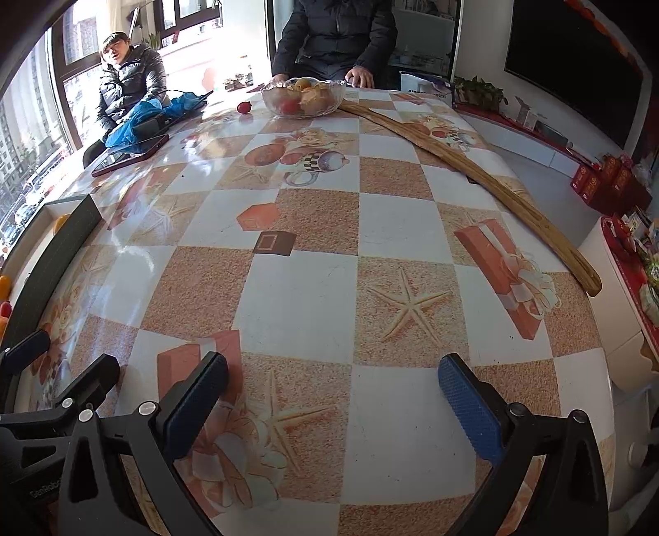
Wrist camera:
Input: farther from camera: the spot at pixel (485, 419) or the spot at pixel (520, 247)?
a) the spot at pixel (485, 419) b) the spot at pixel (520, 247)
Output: b) the spot at pixel (520, 247)
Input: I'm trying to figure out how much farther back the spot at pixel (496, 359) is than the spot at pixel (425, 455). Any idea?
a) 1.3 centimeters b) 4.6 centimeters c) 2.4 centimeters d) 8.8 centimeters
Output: c) 2.4 centimeters
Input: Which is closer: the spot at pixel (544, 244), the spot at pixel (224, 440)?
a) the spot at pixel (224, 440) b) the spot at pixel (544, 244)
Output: a) the spot at pixel (224, 440)
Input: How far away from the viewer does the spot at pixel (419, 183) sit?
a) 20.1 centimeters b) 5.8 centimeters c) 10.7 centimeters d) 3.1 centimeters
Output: a) 20.1 centimeters
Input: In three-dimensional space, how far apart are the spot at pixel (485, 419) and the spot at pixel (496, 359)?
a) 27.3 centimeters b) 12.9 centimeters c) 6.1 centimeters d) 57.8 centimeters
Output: c) 6.1 centimeters
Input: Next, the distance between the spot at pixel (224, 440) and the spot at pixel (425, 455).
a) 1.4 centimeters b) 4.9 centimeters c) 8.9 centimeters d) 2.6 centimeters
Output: c) 8.9 centimeters
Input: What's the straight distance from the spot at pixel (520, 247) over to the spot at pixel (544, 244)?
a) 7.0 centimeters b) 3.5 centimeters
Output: b) 3.5 centimeters
